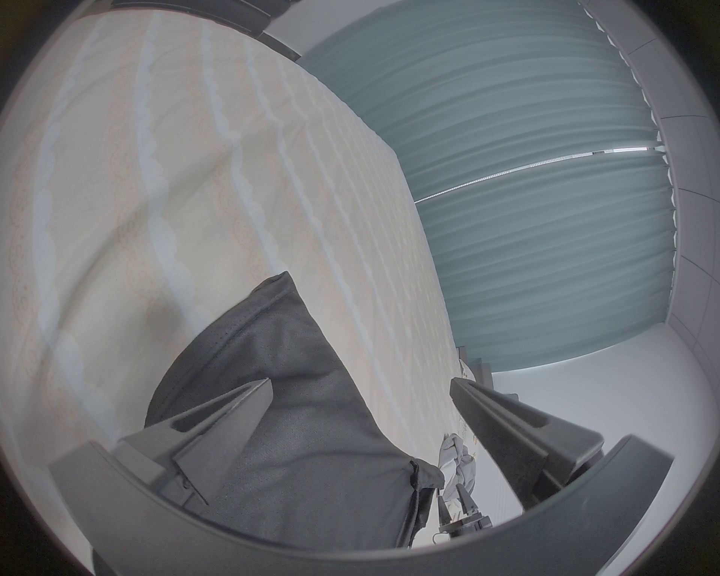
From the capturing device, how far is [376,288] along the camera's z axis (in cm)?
31.7

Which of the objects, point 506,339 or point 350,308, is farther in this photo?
point 506,339

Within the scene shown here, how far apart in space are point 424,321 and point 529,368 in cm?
188.6

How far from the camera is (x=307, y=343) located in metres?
0.158

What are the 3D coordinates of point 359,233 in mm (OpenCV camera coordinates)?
(-1, -89, 309)

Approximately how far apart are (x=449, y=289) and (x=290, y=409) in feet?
4.887

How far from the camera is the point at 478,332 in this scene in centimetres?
148.1

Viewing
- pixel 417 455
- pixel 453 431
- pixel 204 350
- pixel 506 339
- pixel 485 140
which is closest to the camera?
pixel 204 350

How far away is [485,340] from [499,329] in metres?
0.159

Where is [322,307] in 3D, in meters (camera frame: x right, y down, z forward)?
(-0.038, 0.020, 0.196)

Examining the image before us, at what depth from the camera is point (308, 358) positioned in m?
0.156

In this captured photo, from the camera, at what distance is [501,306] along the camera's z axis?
51.57 inches

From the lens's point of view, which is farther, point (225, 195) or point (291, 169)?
point (291, 169)

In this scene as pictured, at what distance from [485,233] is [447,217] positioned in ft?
0.943

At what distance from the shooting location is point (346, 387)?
183mm

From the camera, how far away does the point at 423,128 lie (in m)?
1.033

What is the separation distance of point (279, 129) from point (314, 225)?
0.136 meters

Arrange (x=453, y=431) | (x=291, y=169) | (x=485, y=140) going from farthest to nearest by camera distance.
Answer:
(x=485, y=140)
(x=453, y=431)
(x=291, y=169)

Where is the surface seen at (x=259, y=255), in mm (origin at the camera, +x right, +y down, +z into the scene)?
(-80, -26, 144)

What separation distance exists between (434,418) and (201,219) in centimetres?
65.3

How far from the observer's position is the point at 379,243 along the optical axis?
378 millimetres

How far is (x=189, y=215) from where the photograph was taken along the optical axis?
0.098 metres

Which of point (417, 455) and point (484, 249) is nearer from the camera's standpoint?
point (417, 455)
